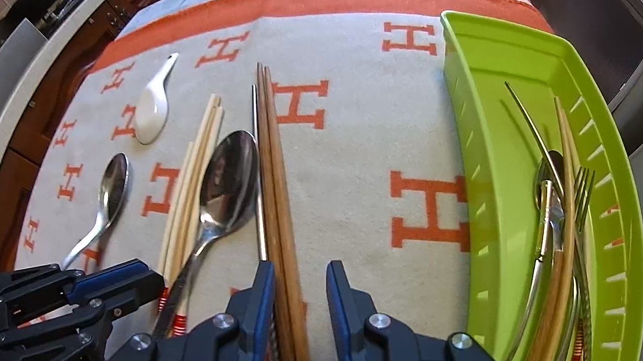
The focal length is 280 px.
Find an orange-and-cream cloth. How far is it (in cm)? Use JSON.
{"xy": [356, 156], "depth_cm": 16.0}
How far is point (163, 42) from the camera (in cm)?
28.0
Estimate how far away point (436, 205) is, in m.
0.139
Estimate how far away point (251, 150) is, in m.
0.155
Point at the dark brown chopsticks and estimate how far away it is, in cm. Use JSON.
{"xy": [274, 175], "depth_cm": 16.4}
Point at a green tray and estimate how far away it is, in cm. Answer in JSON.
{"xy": [497, 77], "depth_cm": 15.5}
